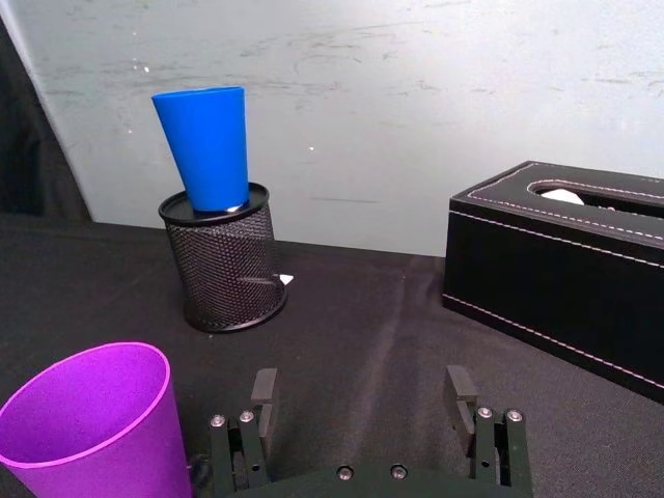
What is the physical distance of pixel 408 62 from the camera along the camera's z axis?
582 mm

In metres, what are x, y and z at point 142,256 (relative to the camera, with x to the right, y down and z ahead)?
(-0.214, 0.008, 0.462)

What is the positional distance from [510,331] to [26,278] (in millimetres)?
480

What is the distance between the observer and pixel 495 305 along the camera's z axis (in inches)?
11.81

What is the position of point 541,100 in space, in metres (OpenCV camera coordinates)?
(0.281, -0.201, 0.543)

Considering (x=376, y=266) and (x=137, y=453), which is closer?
(x=137, y=453)

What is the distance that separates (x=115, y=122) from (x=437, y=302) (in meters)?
0.79

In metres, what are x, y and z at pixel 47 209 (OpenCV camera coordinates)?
(-0.644, -0.093, 0.917)

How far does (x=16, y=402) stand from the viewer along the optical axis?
6.34 inches

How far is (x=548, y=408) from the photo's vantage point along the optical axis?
239 millimetres

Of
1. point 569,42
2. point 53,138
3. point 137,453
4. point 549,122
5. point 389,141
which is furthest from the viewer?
point 53,138

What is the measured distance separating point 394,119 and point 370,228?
19.5 centimetres

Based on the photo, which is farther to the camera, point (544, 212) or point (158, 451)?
point (544, 212)

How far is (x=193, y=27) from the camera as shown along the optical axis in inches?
26.82

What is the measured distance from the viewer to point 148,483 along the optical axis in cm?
15.8

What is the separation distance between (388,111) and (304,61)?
0.507ft

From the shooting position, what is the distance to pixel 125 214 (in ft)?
3.14

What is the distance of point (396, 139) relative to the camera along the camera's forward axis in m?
0.64

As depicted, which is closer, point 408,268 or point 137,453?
point 137,453

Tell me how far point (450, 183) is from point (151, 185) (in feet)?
2.05

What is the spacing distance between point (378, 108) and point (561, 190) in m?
0.38

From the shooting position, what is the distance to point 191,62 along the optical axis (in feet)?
2.34

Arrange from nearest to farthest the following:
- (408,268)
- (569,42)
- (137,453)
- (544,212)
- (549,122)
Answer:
(137,453) < (544,212) < (408,268) < (569,42) < (549,122)
